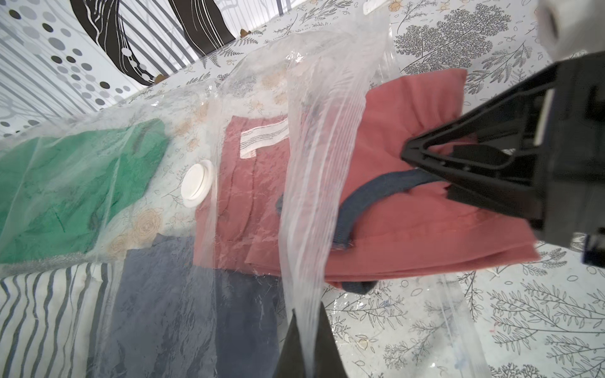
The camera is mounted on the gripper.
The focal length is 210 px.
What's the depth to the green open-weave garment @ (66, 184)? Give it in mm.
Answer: 284 millimeters
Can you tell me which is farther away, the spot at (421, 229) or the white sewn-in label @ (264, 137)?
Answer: The white sewn-in label @ (264, 137)
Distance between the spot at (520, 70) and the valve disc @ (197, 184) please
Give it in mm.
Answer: 389 millimeters
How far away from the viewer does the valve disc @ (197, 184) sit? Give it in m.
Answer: 0.235 meters
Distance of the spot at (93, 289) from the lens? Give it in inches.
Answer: 10.0 inches
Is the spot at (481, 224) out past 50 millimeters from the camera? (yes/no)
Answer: Yes
